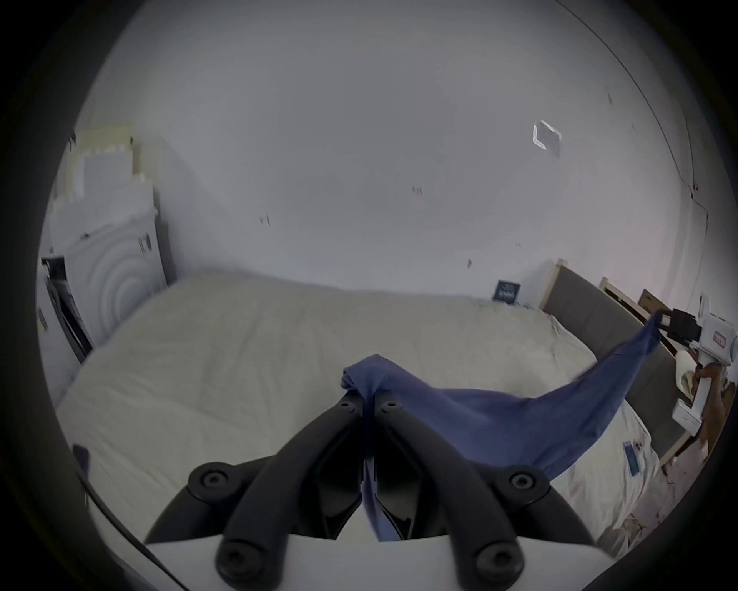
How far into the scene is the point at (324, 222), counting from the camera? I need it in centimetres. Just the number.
88.7
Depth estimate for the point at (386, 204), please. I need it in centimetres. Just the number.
86.3
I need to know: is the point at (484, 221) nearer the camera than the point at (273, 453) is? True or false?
False.
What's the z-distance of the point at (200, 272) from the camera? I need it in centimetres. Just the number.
87.6
